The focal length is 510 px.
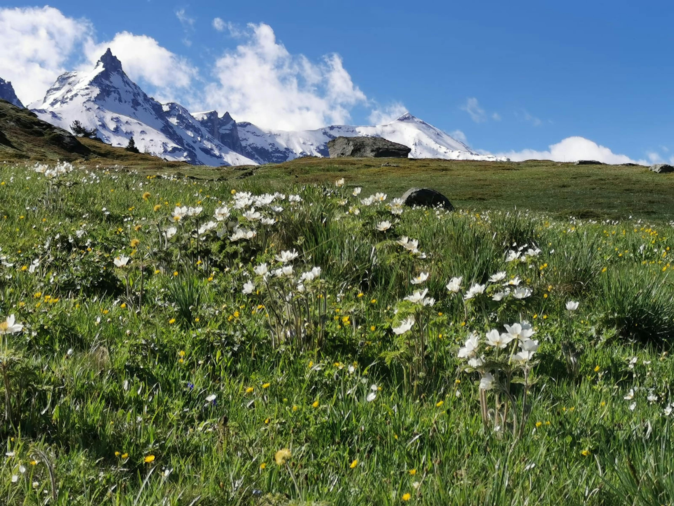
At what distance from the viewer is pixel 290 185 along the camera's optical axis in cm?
1094

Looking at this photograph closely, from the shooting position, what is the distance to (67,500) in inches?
74.5

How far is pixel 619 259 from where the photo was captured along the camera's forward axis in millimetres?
7359

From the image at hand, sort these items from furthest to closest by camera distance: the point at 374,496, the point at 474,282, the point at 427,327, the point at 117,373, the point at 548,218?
the point at 548,218 > the point at 474,282 > the point at 427,327 > the point at 117,373 > the point at 374,496

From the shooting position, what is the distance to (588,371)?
3.51m

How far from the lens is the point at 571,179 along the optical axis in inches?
1666

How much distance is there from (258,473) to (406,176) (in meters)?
44.3

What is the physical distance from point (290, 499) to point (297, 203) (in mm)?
5221

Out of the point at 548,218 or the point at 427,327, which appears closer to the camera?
the point at 427,327

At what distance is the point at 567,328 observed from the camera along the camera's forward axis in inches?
168

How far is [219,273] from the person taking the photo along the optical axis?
5.13 meters

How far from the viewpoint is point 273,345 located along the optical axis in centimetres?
349

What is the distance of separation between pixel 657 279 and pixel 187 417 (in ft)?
17.0

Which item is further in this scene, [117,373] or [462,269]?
[462,269]

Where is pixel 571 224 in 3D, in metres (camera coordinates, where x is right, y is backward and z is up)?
(5.24, -11.40, 0.63)

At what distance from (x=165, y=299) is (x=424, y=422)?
258 cm

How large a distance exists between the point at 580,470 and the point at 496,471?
1.62 feet

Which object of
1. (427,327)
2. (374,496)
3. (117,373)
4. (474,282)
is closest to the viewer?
(374,496)

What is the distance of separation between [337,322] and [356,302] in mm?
497

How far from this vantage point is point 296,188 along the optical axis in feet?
33.2

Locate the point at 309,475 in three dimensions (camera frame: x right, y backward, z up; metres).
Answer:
(-0.12, -2.21, -0.96)

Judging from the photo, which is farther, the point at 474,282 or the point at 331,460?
the point at 474,282

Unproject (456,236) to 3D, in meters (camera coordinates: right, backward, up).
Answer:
(1.42, -6.08, 0.20)
